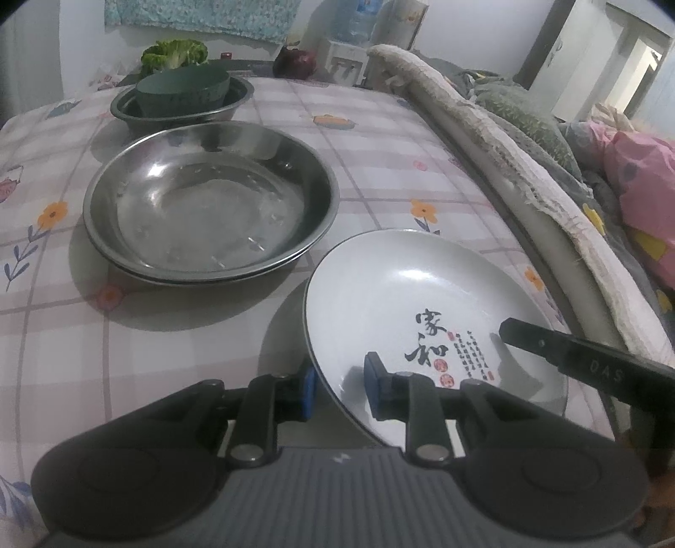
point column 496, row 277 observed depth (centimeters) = 22
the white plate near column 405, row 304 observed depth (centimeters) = 21
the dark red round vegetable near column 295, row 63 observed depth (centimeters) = 56
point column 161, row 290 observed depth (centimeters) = 19
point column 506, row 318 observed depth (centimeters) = 20
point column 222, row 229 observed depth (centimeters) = 23
